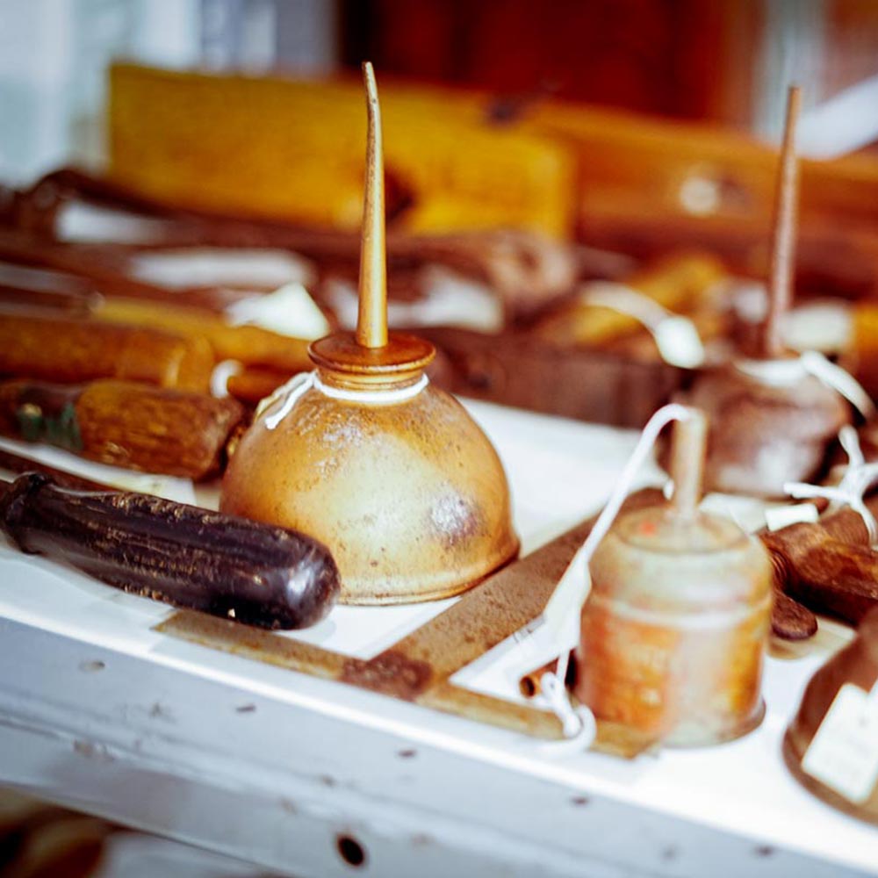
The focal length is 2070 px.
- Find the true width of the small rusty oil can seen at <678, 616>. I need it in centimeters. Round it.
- ~6 centimeters
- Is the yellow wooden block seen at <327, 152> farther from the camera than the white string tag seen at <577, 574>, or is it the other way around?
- the yellow wooden block
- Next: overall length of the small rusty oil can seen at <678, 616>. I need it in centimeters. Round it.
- ~10 centimeters
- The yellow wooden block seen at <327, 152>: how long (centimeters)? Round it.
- ~32 centimeters
